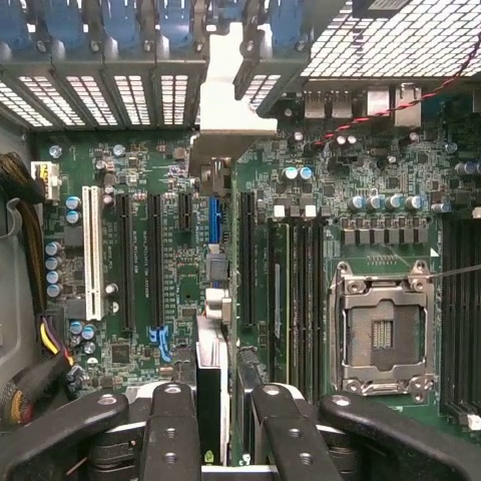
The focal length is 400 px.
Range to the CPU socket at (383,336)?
about 0.274 meters
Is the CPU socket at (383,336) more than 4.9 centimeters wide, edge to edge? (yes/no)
yes
